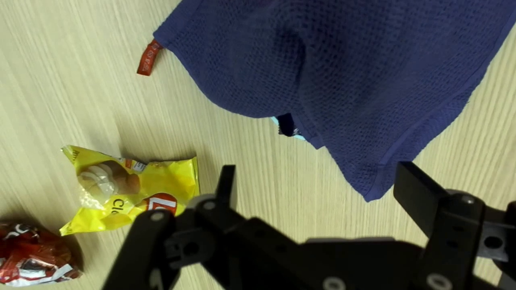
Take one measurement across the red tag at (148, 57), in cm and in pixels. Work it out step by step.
Actual size ~ 3.8 cm
Edges: (141, 74), (156, 41)
Size in the image = sqrt((156 - 141)**2 + (74 - 41)**2) = 36 px
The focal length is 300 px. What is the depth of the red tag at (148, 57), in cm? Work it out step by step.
Depth = focal length * actual size / size in the image = 300 * 3.8 / 36 = 31.7 cm
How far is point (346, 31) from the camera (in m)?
0.169
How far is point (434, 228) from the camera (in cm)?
9.2
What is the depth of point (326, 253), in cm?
9.0
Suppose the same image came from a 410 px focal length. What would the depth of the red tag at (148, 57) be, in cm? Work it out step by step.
Depth = focal length * actual size / size in the image = 410 * 3.8 / 36 = 43.3 cm
